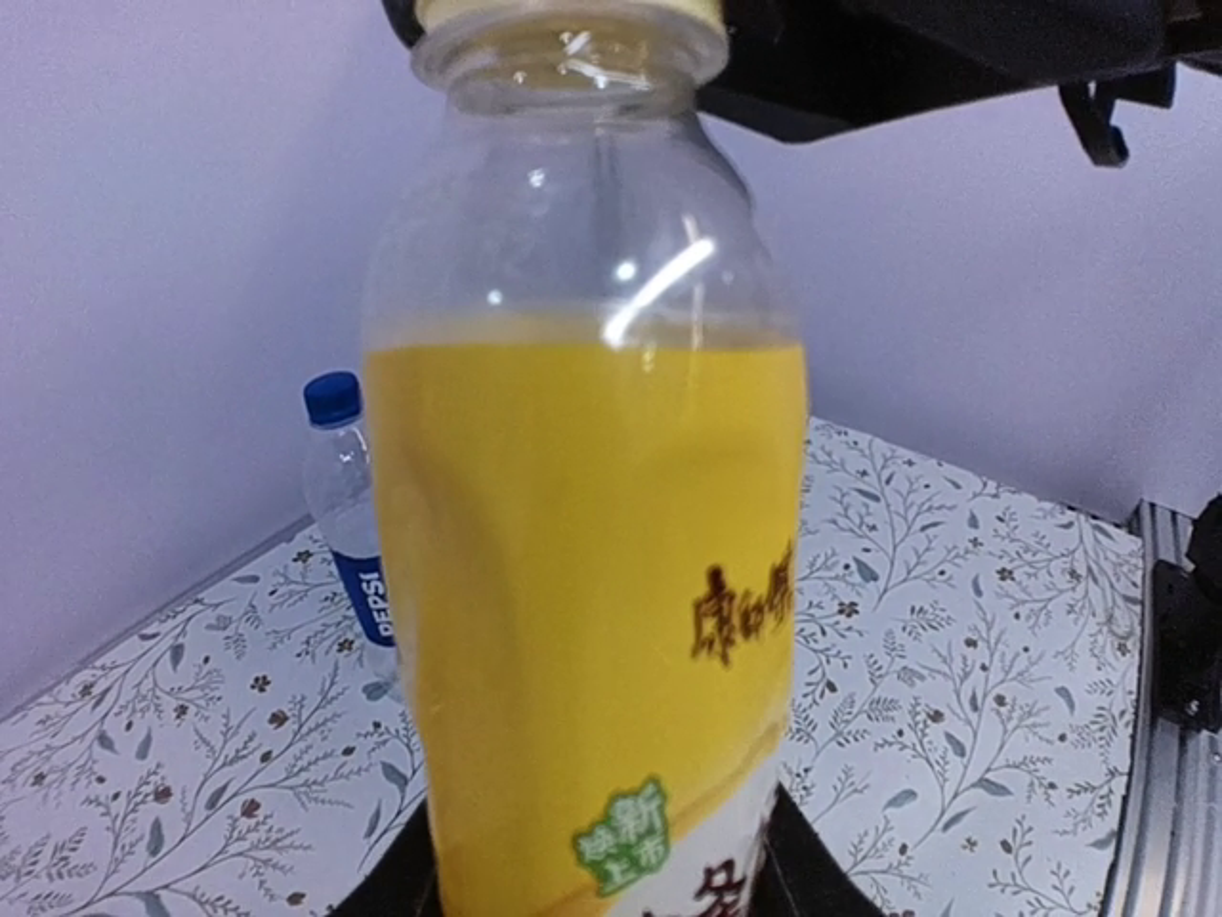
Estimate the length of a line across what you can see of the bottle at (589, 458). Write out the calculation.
Actual size ≈ 3.5 cm
Edges: (373, 458), (800, 458)
Size in pixels = 800 - 373 = 427 px
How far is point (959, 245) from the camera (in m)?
0.58
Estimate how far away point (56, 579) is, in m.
0.41
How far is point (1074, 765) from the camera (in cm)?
33.1
